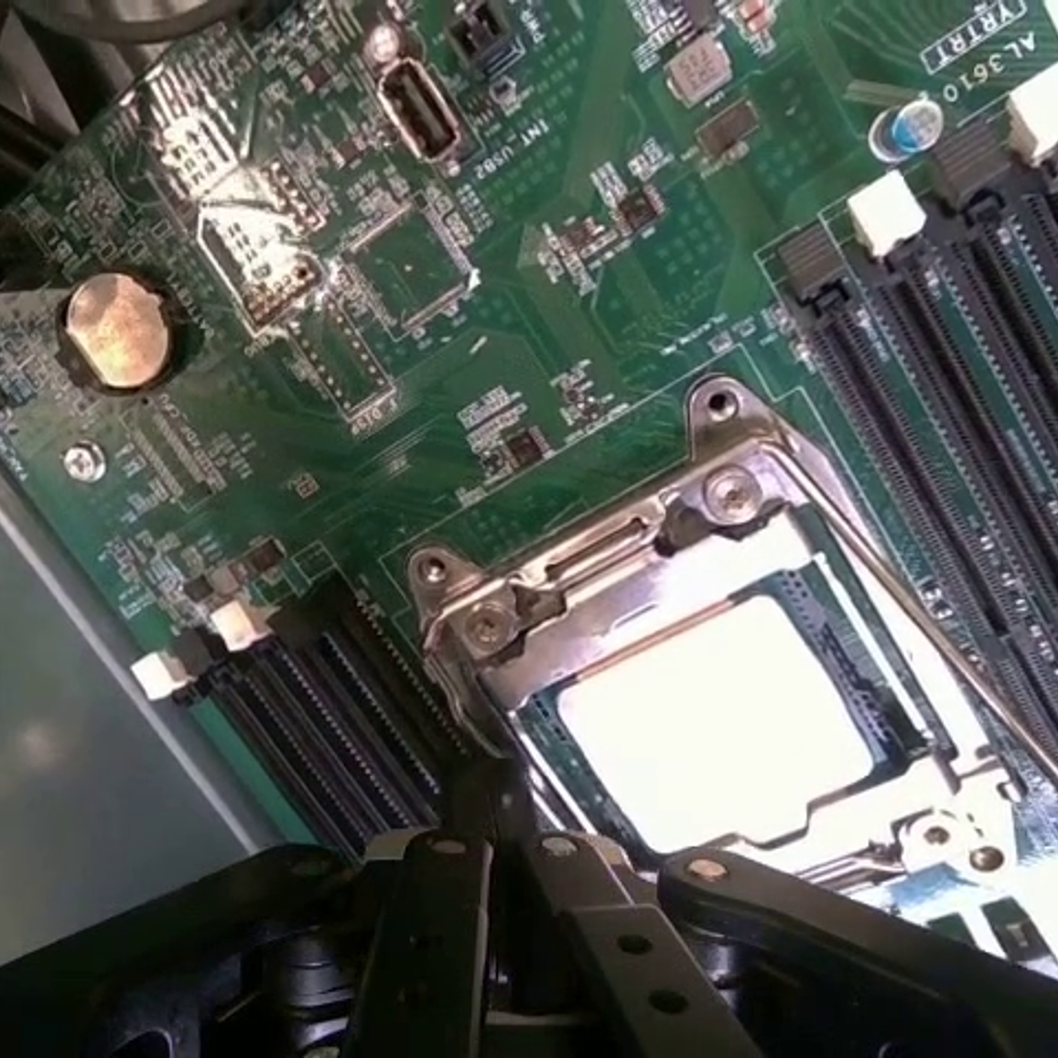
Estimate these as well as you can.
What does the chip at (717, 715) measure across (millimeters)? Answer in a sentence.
The true width of the chip at (717, 715) is 42 millimeters.
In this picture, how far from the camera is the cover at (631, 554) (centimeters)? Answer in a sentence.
The camera sees the cover at (631, 554) at a depth of 14.1 centimeters.
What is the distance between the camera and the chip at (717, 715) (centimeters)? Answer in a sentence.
From the viewpoint of this photo, the chip at (717, 715) is 14.5 centimeters away.
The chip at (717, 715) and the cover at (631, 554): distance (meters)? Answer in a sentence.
The distance separating the chip at (717, 715) and the cover at (631, 554) is roughly 0.032 meters.
